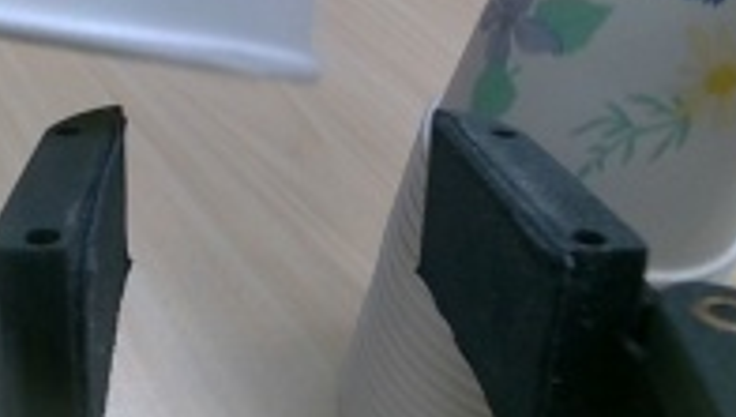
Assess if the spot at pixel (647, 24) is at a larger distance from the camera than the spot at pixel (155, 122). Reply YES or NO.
NO.
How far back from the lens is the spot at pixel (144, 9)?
~10.8 cm.
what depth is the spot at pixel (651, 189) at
~16.3 cm.
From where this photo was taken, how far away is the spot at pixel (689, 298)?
~8.0 cm.
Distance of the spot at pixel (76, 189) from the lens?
~8.2 cm.
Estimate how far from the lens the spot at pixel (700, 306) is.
~7.9 cm.
